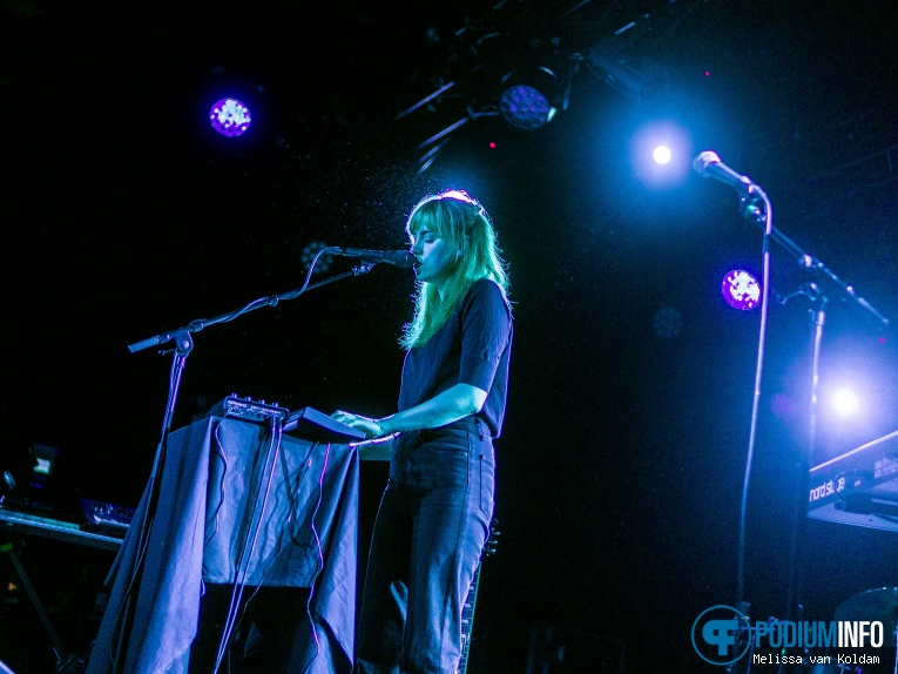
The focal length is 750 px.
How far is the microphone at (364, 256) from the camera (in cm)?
295.9
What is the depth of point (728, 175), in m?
3.29
